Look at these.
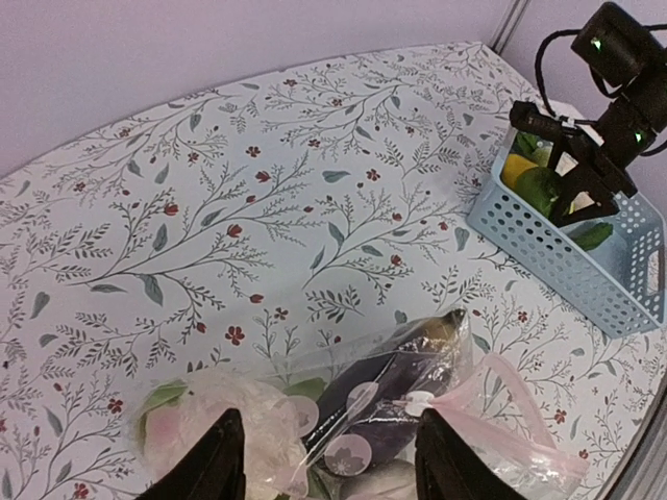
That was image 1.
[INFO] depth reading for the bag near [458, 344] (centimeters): 21
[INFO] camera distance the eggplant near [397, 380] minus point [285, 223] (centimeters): -16
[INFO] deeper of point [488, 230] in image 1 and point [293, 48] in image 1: point [293, 48] in image 1
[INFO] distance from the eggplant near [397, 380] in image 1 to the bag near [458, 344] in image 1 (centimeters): 5
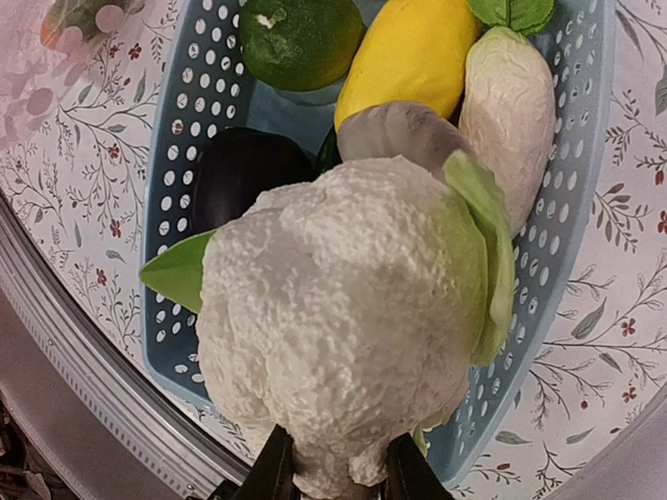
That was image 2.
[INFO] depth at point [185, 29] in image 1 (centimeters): 35
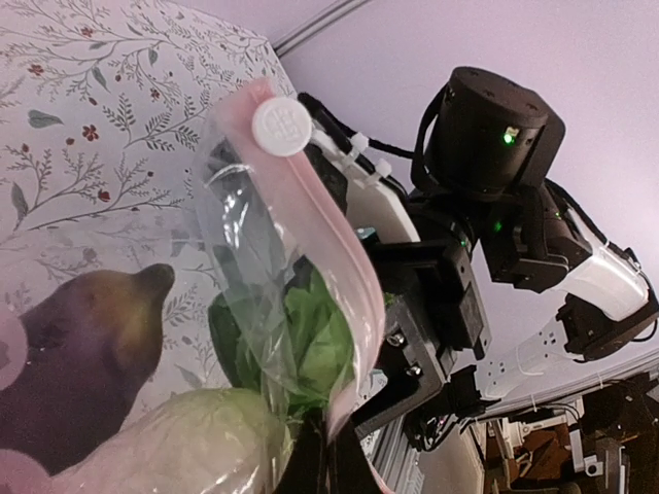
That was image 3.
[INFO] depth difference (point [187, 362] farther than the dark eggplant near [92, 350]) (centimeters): 7
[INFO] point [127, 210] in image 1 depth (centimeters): 34
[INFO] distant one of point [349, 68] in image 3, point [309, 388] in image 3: point [349, 68] in image 3
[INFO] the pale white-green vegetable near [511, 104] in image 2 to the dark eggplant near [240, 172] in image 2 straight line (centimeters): 14
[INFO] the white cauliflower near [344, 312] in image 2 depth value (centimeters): 7
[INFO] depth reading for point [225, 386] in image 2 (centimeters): 8
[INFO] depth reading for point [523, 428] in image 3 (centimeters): 114
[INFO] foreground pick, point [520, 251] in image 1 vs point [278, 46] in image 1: point [520, 251] in image 1
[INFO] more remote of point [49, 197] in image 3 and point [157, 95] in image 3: point [157, 95] in image 3
